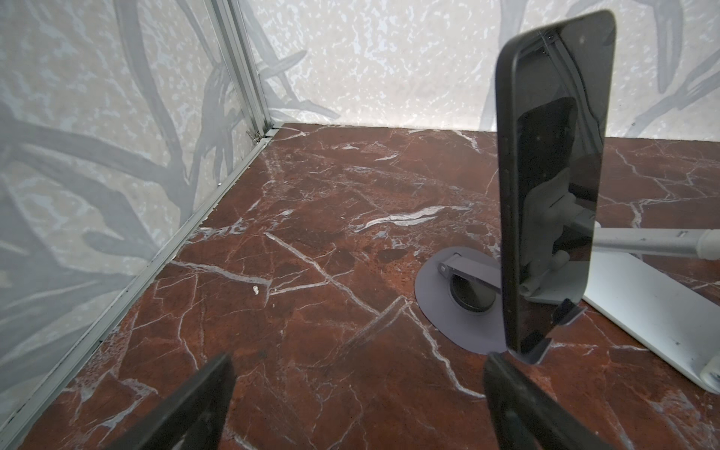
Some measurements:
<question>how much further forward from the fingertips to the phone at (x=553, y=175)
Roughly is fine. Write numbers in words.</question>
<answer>five centimetres</answer>
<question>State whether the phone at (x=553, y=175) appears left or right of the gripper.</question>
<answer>right</answer>
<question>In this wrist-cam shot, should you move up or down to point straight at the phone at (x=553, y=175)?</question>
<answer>up</answer>
